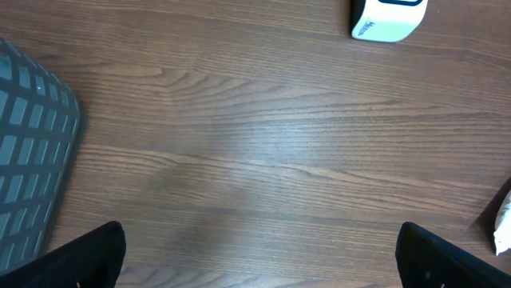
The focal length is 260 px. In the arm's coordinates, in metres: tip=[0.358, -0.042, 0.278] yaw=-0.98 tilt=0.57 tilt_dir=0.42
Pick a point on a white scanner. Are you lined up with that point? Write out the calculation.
White scanner: pixel (386, 19)
Where the gripper would land: (234, 188)
Gap right in the picture: about 0.209 m
Gap up in the picture: about 0.240 m
Picture right, in the arm's axes = (cos(yaw), sin(yaw)) = (cos(-0.98), sin(-0.98)) = (0.557, -0.830)
Picture up, in the arm's axes = (-sin(yaw), cos(yaw)) = (0.830, 0.557)
Move = gap right * picture right + gap up * picture up = 0.209 * (0.557, -0.830) + 0.240 * (0.830, 0.557) = (0.316, -0.040) m
Target = tip + move = (0.358, -0.042) + (0.316, -0.040) = (0.674, -0.082) m
Distance to move = sqrt(0.316^2 + (-0.040)^2) = 0.319 m
Lined up (within 0.02 m)? 0.319 >= 0.02, so no
